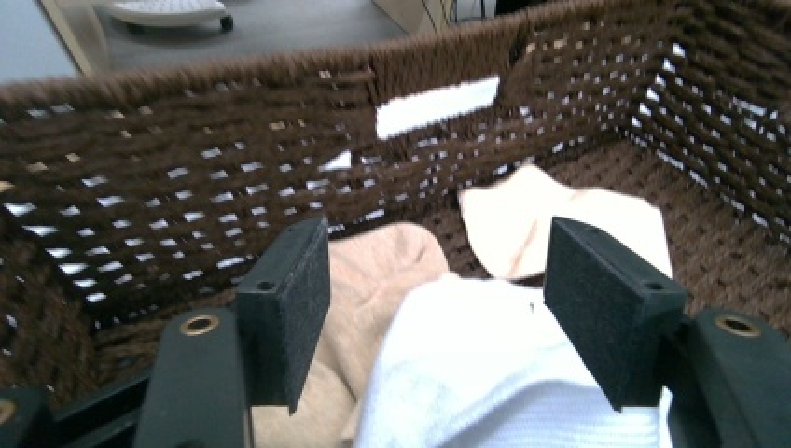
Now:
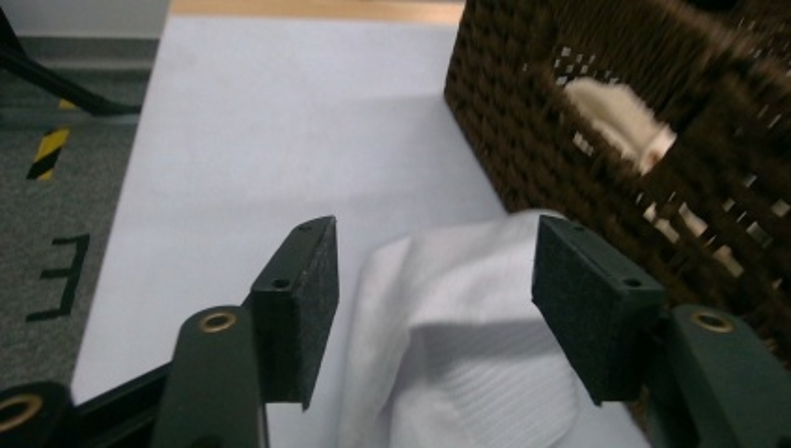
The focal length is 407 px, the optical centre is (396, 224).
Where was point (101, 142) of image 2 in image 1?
out of view
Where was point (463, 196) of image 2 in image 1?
out of view
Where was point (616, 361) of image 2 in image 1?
on the gripper
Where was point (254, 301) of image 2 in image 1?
on the gripper
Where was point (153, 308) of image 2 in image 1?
out of view
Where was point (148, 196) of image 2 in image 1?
out of view
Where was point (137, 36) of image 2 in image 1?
out of view
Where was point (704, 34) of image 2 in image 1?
moved
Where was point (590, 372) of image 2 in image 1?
on the gripper
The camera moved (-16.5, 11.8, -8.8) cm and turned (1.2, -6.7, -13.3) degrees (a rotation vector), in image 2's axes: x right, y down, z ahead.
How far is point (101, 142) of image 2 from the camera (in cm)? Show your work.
In image 1: out of view, so can't triangulate
Depth ~ 105.6 cm
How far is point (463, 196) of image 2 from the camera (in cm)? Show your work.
In image 1: out of view, so can't triangulate
Depth ~ 23.6 cm
